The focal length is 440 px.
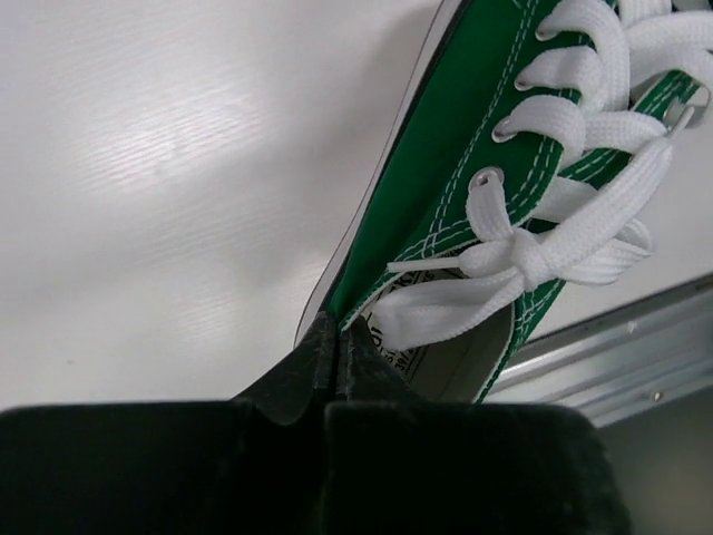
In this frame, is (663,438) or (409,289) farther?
(663,438)

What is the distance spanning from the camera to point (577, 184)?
0.377ft

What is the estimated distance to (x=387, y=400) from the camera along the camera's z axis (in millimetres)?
76

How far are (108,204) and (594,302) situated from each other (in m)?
0.360

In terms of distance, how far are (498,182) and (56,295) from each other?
29.8 cm

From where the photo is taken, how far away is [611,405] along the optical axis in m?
0.373

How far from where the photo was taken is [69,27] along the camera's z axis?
0.811 feet

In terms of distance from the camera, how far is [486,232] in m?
0.114

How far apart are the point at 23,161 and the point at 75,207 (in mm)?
38

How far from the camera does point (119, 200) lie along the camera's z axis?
277 millimetres

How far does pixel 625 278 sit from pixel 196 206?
0.326 metres

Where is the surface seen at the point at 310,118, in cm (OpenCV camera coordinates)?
(-3.2, -9.9, 27.8)

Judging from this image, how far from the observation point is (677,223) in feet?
1.093

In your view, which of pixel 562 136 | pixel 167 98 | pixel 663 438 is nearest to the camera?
pixel 562 136

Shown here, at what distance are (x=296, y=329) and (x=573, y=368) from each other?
228 mm

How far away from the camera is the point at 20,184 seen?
0.876ft

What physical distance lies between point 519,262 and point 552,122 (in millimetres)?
41

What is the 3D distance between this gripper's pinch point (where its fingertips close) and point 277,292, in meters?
0.167

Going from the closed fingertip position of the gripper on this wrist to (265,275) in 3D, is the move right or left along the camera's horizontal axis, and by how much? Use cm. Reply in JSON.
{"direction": "left", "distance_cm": 6.0}

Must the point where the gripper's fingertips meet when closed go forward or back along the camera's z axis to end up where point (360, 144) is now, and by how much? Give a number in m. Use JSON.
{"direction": "forward", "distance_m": 0.137}

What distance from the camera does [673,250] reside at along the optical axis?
0.340 m

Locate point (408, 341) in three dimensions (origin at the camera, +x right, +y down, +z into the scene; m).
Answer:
(0.013, 0.019, 0.120)

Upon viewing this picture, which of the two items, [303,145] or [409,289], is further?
[303,145]

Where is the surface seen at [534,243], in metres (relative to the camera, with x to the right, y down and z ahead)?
(0.043, -0.007, 0.107)

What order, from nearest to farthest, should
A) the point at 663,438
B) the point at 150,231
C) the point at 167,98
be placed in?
the point at 167,98 → the point at 150,231 → the point at 663,438

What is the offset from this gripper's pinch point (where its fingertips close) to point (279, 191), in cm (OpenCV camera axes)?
(-4.8, -7.1, 13.9)
